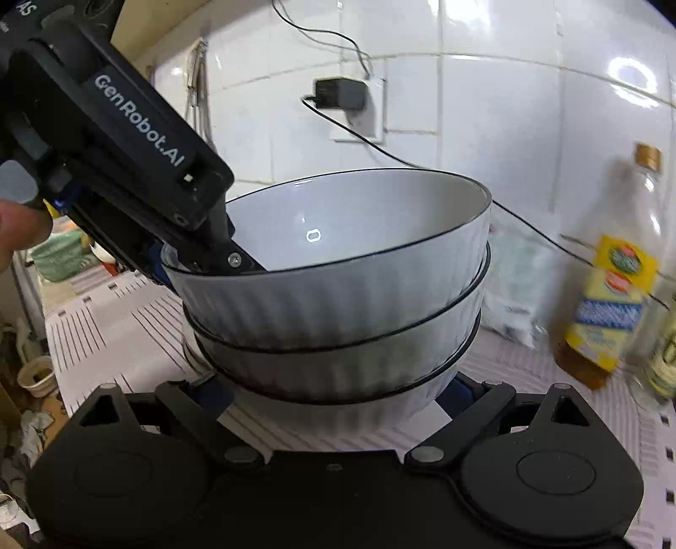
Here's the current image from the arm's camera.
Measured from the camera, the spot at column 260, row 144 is 51.0 centimeters away.
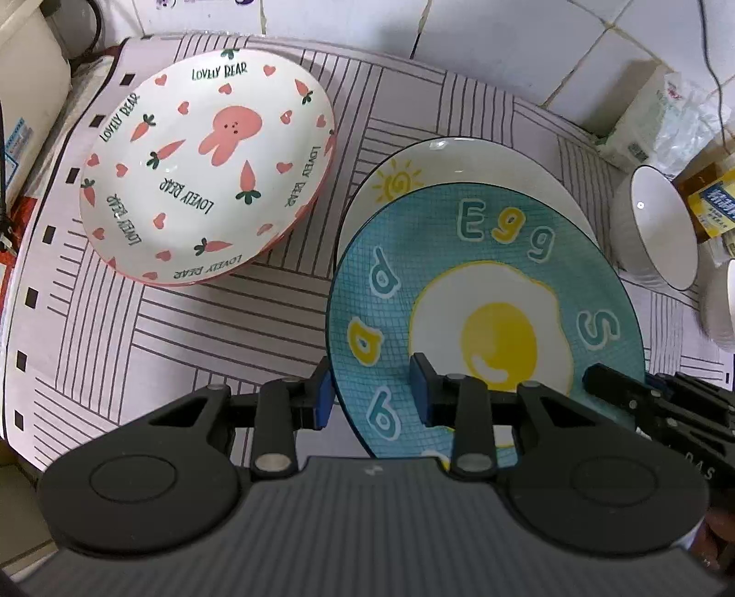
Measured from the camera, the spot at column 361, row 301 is 16.0 centimeters away.
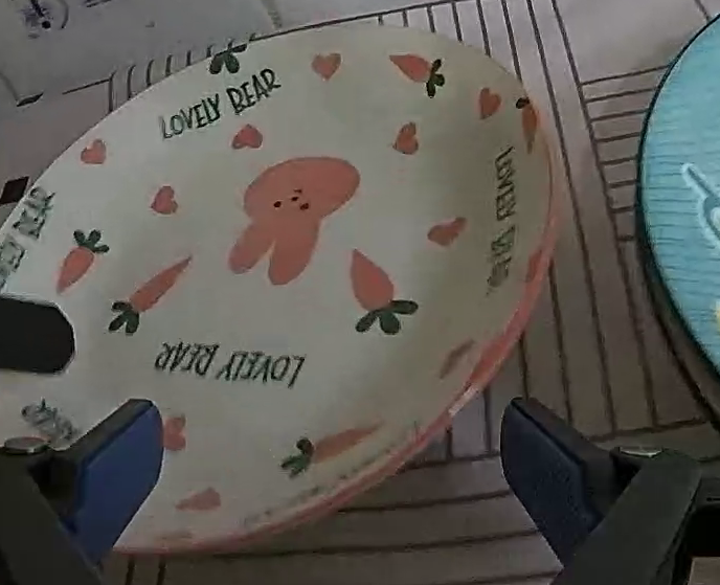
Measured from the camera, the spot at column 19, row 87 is 40.5 centimeters away.
